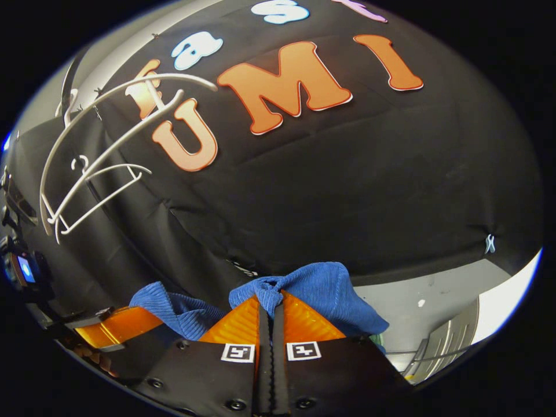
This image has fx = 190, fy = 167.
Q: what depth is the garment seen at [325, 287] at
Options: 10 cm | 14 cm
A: 14 cm
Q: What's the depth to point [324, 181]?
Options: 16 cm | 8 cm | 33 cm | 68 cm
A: 68 cm
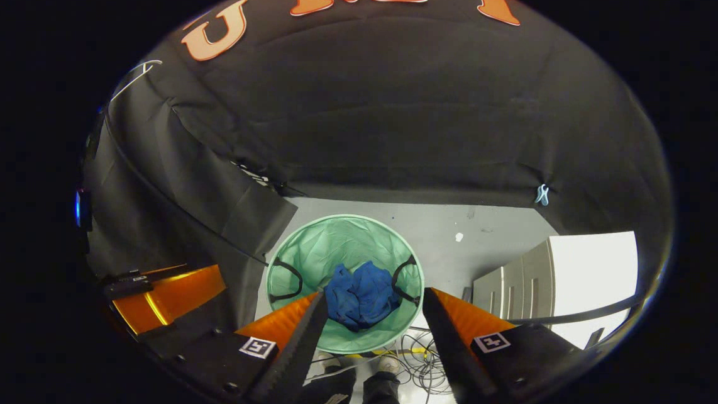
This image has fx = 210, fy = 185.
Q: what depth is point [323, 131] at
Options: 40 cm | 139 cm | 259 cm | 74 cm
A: 74 cm
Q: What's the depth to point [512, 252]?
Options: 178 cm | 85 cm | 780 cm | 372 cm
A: 85 cm
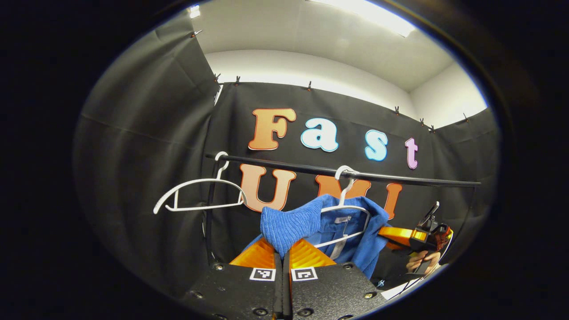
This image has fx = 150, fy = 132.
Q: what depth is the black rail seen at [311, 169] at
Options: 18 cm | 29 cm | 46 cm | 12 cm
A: 29 cm
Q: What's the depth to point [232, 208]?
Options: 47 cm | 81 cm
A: 81 cm
